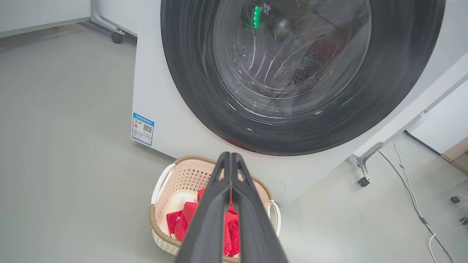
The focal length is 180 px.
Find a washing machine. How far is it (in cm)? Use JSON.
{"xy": [273, 79], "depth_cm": 40.7}
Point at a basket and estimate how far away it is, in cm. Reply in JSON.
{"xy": [189, 165], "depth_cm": 48.5}
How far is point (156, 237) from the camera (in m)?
0.320
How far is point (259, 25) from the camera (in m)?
0.357
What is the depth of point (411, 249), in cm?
81.8
